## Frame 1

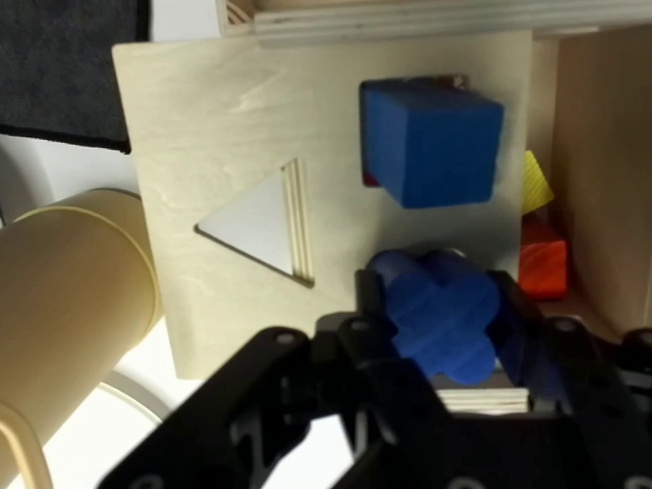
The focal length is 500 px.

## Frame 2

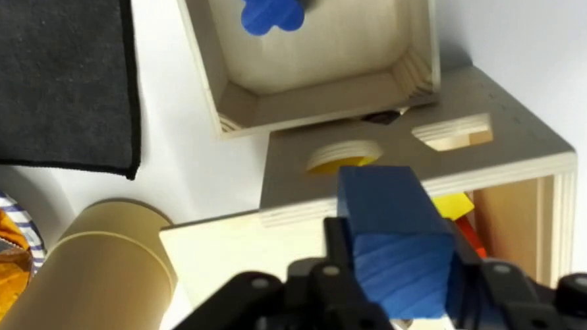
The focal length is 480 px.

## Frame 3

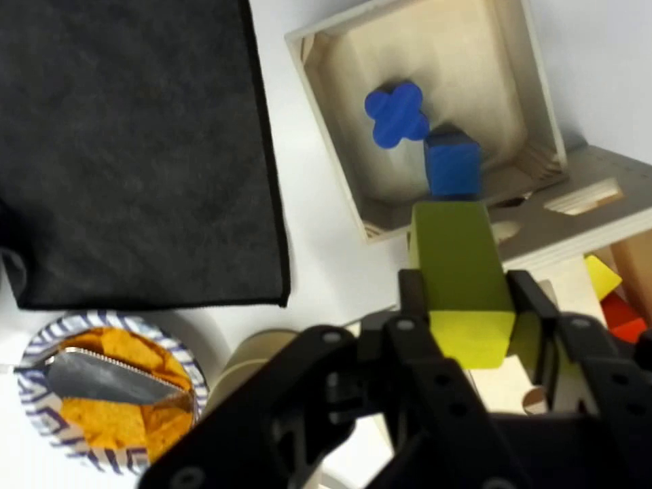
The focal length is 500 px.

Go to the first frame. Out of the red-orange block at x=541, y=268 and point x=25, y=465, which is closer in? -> point x=25, y=465
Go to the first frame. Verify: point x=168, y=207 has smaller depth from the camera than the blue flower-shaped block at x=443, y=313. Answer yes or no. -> no
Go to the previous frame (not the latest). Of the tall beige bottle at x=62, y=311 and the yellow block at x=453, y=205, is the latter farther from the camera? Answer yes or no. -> yes
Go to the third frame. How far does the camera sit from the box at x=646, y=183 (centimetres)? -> 23 centimeters
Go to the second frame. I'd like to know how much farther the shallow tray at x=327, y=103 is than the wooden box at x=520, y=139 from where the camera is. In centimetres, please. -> 8 centimeters
